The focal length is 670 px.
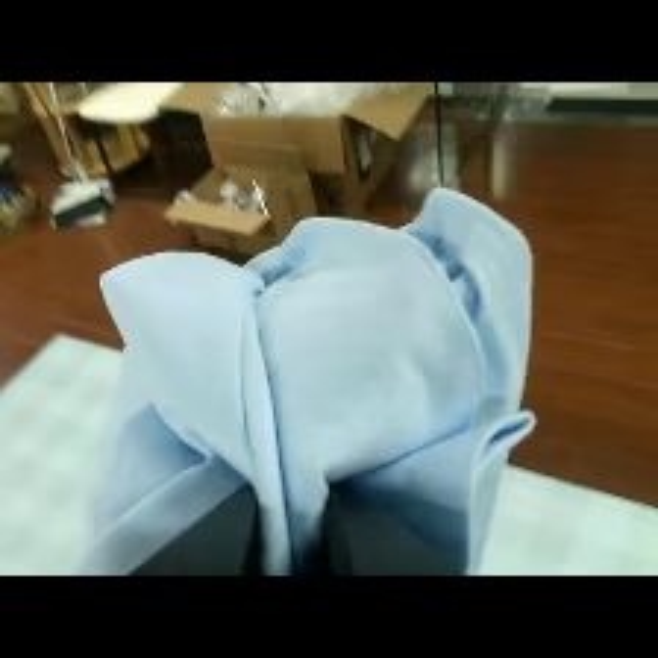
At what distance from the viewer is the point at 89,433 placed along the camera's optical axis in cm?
87.9

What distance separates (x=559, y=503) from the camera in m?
0.671

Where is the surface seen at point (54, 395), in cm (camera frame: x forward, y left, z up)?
(94.6, 32.5, -4.1)

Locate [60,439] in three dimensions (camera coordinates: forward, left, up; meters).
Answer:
(0.884, 0.296, -0.096)

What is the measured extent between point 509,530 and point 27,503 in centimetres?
55.6

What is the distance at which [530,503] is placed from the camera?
0.677 m

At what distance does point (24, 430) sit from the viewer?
35.86 inches

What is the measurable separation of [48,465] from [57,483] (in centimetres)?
3.6

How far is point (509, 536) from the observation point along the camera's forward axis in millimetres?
659

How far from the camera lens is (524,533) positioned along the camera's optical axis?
0.658m

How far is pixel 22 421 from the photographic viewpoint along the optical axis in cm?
92.3

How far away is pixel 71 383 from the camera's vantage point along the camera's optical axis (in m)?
0.955

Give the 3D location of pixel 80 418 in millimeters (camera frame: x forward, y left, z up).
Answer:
(901, 274, -71)

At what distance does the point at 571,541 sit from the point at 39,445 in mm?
645

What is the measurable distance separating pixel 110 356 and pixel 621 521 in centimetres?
68.2

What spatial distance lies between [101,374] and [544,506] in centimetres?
60.5

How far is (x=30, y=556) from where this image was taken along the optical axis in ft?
2.515

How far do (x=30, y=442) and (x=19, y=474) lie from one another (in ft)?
0.170
